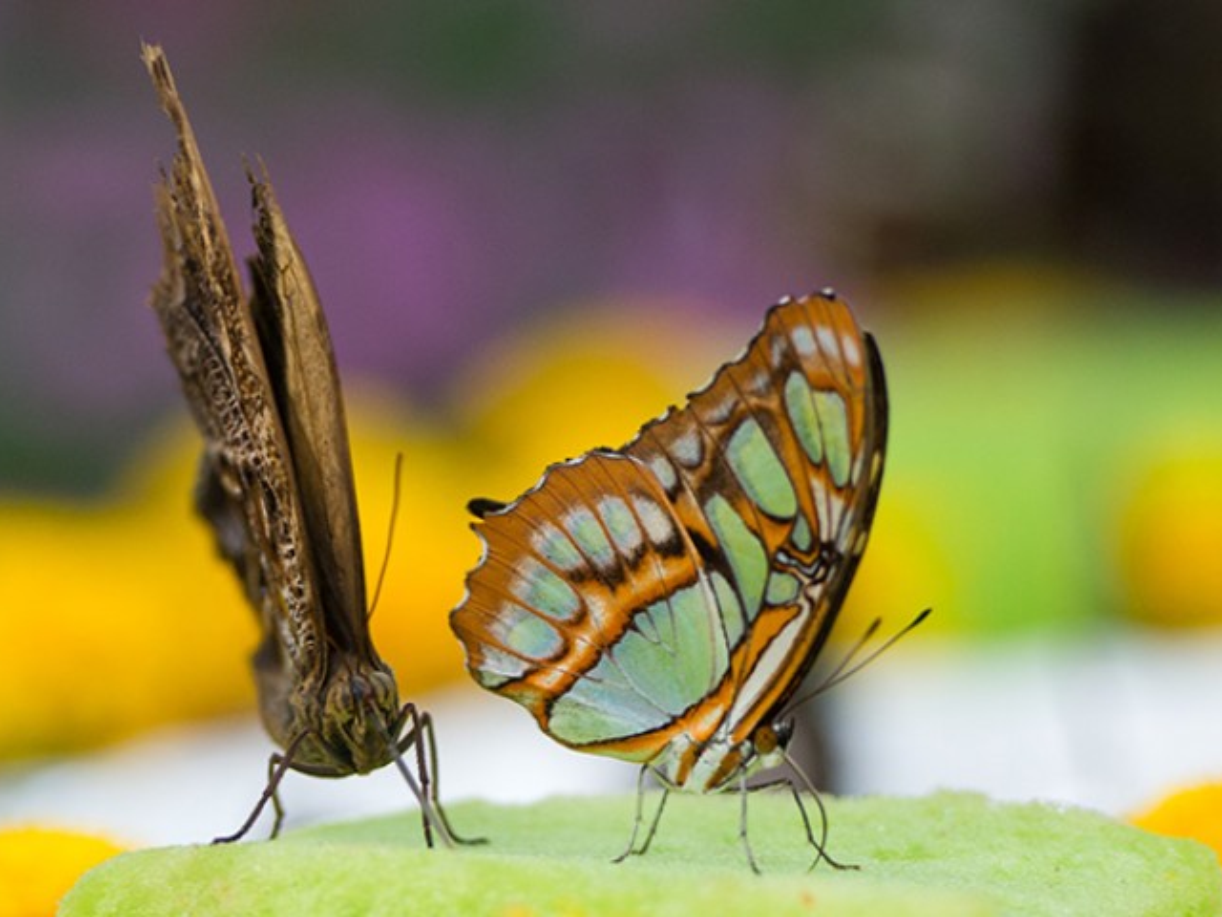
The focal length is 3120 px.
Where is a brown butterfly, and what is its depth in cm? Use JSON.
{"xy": [281, 482], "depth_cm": 25.6}
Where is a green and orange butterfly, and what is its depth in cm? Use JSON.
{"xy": [692, 562], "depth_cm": 26.0}
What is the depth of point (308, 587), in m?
0.258
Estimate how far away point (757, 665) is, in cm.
26.3
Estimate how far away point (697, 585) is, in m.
0.260
